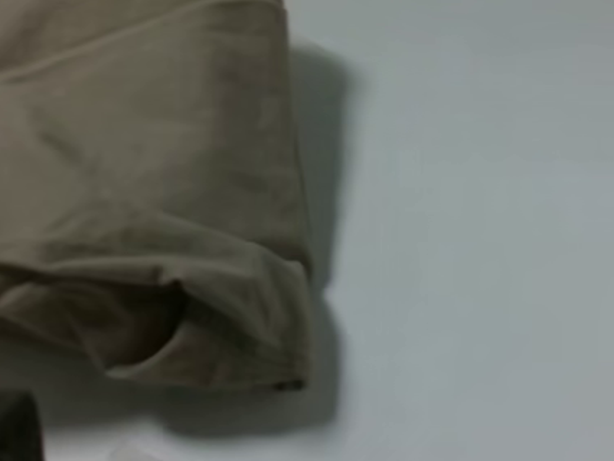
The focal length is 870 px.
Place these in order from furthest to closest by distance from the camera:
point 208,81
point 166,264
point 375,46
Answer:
1. point 375,46
2. point 208,81
3. point 166,264

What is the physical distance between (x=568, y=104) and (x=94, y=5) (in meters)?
0.279

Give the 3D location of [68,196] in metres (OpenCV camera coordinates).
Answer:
(-0.098, -0.014, 0.365)

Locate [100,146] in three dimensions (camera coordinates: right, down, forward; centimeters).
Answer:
(-9.2, -3.7, 39.1)

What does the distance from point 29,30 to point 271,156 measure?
0.436 feet

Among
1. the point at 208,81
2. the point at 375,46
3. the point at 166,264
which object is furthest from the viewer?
the point at 375,46

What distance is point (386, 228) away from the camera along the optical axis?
0.463m

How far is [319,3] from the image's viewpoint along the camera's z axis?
0.583 metres

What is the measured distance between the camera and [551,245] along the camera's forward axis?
0.454 meters

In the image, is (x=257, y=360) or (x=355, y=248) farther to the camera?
(x=355, y=248)

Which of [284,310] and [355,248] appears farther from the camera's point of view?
[355,248]

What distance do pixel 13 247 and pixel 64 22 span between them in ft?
0.472

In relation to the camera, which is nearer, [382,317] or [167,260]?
[167,260]

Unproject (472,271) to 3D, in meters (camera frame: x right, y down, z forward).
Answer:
(0.085, 0.021, 0.445)

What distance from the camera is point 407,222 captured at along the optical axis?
0.465m

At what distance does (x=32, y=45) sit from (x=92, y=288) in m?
0.149

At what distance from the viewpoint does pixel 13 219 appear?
356 millimetres

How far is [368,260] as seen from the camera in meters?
0.450

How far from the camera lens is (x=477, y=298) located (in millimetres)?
434

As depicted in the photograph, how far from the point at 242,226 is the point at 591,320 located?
17.8 centimetres

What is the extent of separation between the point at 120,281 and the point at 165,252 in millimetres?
21

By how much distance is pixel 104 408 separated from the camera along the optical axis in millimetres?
397

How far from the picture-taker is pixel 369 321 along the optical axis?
0.426m
